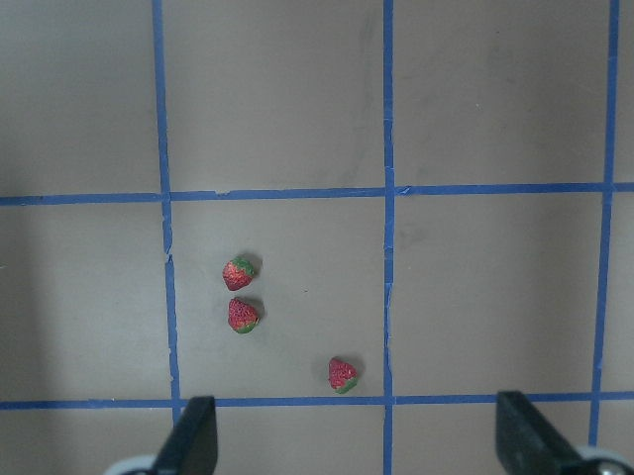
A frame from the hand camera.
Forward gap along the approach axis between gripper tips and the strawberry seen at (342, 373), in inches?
12.8 inches
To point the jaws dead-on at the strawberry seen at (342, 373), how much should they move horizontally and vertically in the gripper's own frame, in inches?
0.4 inches to the right / 4.8 inches down
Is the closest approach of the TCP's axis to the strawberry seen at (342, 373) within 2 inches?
No
